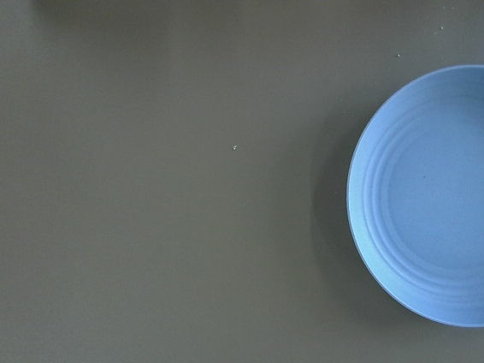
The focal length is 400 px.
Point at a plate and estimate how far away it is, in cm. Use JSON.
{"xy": [447, 179], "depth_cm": 36.3}
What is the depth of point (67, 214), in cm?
34.4
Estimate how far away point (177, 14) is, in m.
0.350
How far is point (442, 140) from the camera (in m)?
0.362
